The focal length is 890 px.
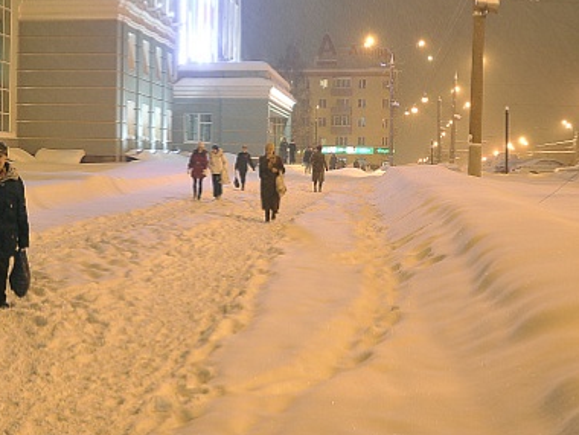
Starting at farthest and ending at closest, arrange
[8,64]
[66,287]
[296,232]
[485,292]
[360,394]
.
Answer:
[8,64], [296,232], [66,287], [485,292], [360,394]

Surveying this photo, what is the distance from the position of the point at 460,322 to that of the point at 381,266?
5.25m

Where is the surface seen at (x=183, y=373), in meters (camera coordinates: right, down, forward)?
(-0.86, 1.24, 7.21)

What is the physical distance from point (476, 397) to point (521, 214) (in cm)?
781

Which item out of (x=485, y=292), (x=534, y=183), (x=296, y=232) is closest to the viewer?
(x=485, y=292)

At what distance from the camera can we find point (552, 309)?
23.7 ft

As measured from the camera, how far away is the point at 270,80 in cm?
5963

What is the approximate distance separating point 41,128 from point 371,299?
116 ft

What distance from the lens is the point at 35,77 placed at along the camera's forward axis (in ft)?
140

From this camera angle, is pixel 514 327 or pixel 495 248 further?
pixel 495 248

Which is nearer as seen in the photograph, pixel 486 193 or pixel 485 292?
pixel 485 292

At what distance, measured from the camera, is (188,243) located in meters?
15.9

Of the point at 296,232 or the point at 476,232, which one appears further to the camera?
the point at 296,232

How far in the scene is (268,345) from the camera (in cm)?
811

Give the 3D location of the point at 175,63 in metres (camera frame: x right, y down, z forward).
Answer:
(-7.44, -10.12, 57.82)

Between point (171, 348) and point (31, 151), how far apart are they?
3717 centimetres

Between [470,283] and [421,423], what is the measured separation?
4.36 m

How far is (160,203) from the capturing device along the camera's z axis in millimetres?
25143

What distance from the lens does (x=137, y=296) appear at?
10.5 metres

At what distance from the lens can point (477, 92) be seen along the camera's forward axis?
26725 mm

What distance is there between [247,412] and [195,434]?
58cm

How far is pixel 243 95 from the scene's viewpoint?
59.5 meters

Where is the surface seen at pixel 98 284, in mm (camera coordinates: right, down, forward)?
(-2419, 854, 11165)
